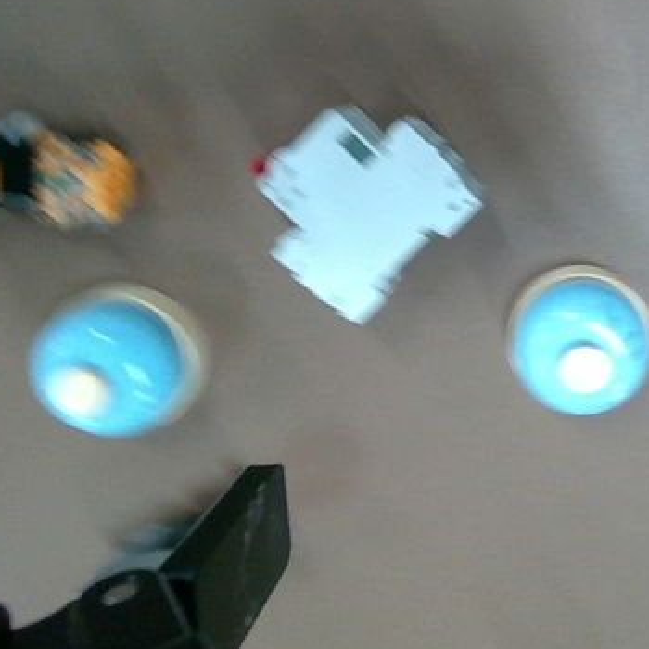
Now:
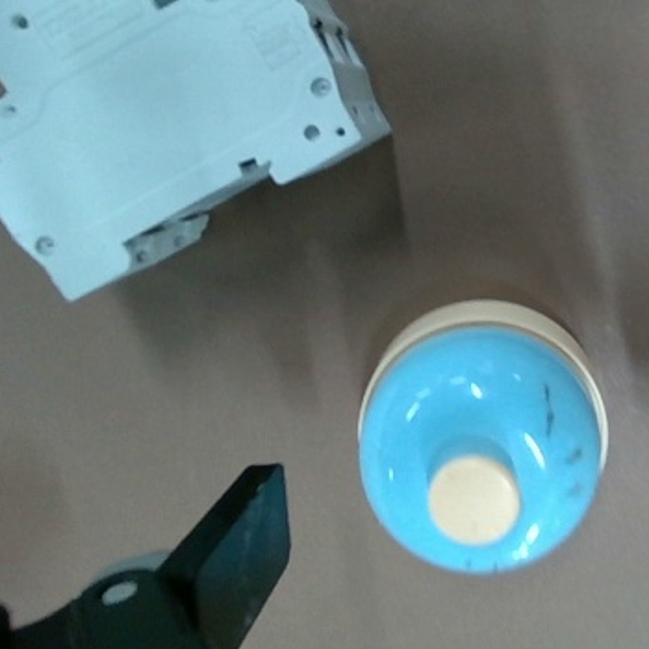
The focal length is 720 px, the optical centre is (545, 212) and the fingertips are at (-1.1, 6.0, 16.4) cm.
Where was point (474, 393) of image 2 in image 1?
[571, 316]
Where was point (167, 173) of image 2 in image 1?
[386, 247]
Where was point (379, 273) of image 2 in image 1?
[499, 267]
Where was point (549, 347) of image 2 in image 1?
[604, 283]
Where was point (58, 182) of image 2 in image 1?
[335, 266]
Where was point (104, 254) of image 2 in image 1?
[367, 295]
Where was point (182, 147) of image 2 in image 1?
[390, 233]
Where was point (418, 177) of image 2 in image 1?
[505, 208]
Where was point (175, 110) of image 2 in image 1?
[382, 216]
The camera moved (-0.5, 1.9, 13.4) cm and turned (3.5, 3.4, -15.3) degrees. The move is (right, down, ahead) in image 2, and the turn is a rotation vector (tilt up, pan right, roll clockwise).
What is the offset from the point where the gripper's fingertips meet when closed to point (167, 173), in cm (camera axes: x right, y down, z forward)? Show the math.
Match in image 1: (386, 247)
Lens distortion: small
Without the rotation = (386, 247) rotated by (-3.5, -3.4, 15.3) degrees = (331, 242)
Disparity in x = 331 - 167 = 164 px
Pixels from centre = 331 - 545 = -214 px
Depth = (focal length * move right - pixels from centre * move ahead) / disparity = (720 * (-0.5) - (-214) * 13.4) / 164 = (-360 - (-2867.6)) / 164 = 2507.6 / 164 = 15.3 cm
Right of the camera = (x - centre x) * depth / focal length = (167 - 545) * 15.3 / 720 = -8.0 cm
Down from the camera = (y - centre y) * depth / focal length = (173 - 212) * 15.3 / 720 = -0.8 cm
Offset = (right, down, depth) - fingertips = (-8.0, -0.8, 15.3) - (-1.1, 6.0, 16.4) = (-6.9, -6.8, -1.1) cm
If I closed now, would that point be between the fingertips? no
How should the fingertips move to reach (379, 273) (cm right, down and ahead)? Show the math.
Match in image 1: (499, 267)
Lens distortion: small
Without the rotation = (499, 267) rotated by (-3.5, -3.4, 15.3) degrees = (437, 291)
Disparity in x = 437 - 379 = 58 px
Pixels from centre = 437 - 545 = -108 px
Depth = (focal length * move right - pixels from centre * move ahead) / disparity = (720 * (-0.5) - (-108) * 13.4) / 58 = (-360 - (-1447.2)) / 58 = 1087.2 / 58 = 18.7 cm
Right of the camera = (x - centre x) * depth / focal length = (379 - 545) * 18.7 / 720 = -4.3 cm
Down from the camera = (y - centre y) * depth / focal length = (273 - 212) * 18.7 / 720 = 1.6 cm
Offset = (right, down, depth) - fingertips = (-4.3, 1.6, 18.7) - (-1.1, 6.0, 16.4) = (-3.2, -4.4, 2.3) cm
If I closed now, would that point be between the fingertips? no
